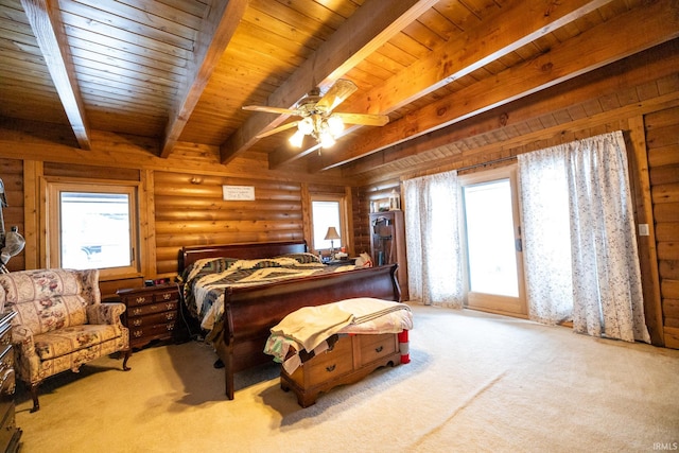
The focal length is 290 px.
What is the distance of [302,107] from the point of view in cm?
240

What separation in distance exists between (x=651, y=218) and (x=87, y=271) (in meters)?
6.20

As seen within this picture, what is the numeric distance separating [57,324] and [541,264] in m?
5.56

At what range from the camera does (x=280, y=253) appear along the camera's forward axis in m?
5.20

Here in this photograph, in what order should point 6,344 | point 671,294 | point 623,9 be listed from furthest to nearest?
point 671,294, point 623,9, point 6,344

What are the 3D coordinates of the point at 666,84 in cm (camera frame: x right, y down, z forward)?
(313, -136, 273)

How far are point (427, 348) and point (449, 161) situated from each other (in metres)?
3.05

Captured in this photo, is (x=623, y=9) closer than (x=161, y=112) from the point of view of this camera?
Yes

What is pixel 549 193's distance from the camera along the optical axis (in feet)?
12.1

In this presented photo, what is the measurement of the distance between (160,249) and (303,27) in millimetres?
3679

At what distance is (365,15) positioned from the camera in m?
1.94

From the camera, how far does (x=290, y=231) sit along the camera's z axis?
549 cm

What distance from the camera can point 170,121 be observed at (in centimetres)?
337

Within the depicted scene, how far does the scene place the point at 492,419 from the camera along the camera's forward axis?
76.6 inches

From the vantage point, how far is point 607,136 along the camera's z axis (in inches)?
123

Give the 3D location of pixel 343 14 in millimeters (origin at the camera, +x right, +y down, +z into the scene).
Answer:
(27, -1523, 2047)

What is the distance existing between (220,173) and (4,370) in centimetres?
356

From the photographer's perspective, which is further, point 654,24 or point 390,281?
point 390,281

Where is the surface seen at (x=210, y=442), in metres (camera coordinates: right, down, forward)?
(-0.84, 1.41, 1.86)

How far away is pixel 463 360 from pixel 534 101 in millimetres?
3031

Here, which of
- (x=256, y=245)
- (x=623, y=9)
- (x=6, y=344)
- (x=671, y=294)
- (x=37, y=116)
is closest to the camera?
(x=6, y=344)

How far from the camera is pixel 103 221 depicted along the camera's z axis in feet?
13.1

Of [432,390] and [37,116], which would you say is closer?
[432,390]
